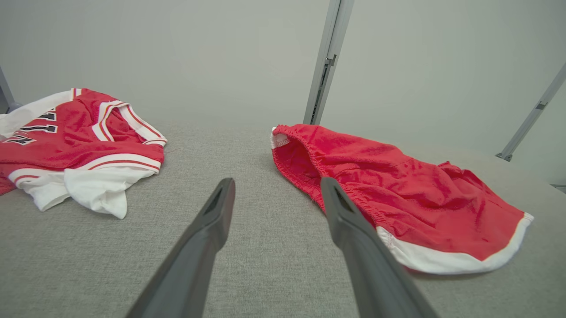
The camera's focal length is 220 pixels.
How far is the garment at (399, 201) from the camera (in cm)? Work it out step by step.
Physical span ≈ 31.4 cm
Edges: (271, 146), (515, 252)
Span in the image = sqrt((515 - 271)^2 + (252 - 146)^2) = 266 px
Depth = focal length * physical span / span in the image = 220 * 31.4 / 266 = 26.0 cm
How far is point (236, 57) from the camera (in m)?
0.681
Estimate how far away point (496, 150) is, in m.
1.030
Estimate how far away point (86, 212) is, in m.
0.205
